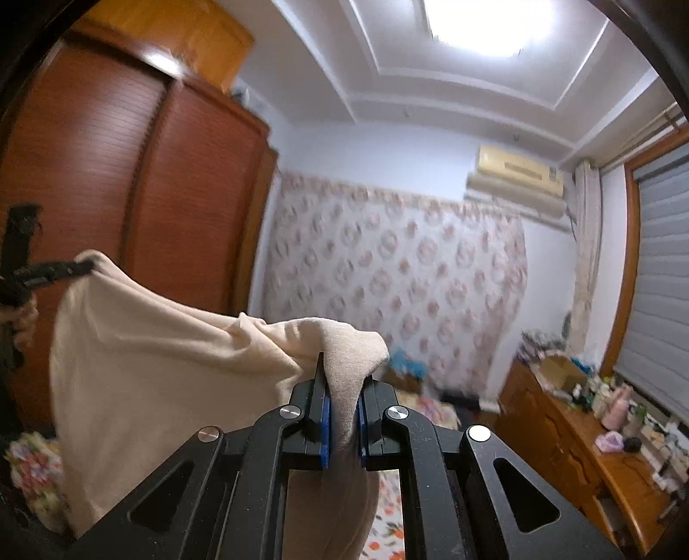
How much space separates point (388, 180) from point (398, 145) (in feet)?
1.271

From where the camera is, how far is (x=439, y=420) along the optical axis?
4.008ft

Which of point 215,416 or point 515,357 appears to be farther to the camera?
point 515,357

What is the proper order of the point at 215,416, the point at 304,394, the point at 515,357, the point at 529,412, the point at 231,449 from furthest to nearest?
the point at 515,357, the point at 529,412, the point at 215,416, the point at 304,394, the point at 231,449

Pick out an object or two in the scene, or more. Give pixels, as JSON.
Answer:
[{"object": "wooden dresser", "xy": [573, 435]}]

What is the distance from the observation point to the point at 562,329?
65.33 inches

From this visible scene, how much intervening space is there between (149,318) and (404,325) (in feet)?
7.246

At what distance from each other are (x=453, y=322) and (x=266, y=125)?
6.697ft

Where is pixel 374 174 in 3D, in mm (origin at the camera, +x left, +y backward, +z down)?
(-285, -2247, -1088)

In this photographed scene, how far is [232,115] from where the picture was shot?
1.069m

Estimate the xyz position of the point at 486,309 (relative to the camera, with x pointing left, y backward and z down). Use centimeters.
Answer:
(-119.8, -199.7, 13.7)

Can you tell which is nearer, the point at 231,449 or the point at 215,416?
the point at 231,449

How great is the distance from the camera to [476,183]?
1.835 meters

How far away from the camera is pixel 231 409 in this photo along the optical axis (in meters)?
0.136

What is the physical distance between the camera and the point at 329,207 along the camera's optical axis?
2343 mm

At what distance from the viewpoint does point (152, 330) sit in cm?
13.8

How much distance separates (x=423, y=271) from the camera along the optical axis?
216.1 cm

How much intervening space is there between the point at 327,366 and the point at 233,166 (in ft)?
4.769
